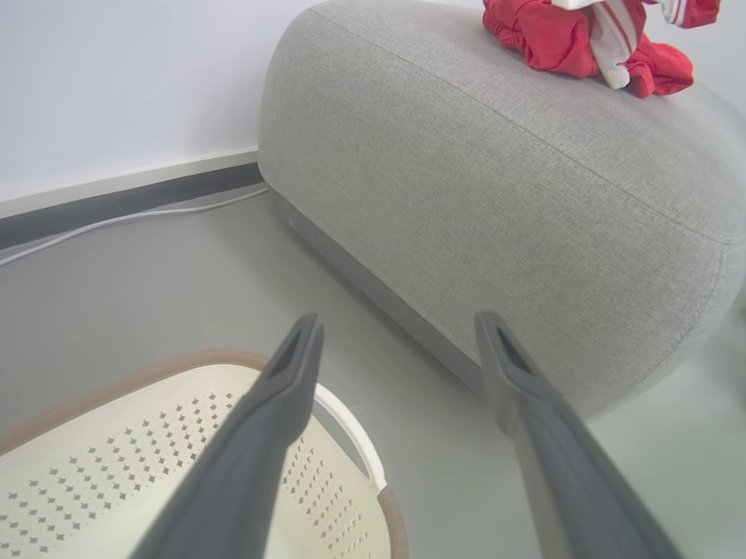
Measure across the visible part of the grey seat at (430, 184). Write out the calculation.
Real span ≈ 52.8 cm
Endpoints: (261, 128), (737, 288)
Span in the image = √((737 − 261)² + (288 − 128)²) = 502 px
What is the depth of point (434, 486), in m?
0.42
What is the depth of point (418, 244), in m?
0.39
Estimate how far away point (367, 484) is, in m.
0.26
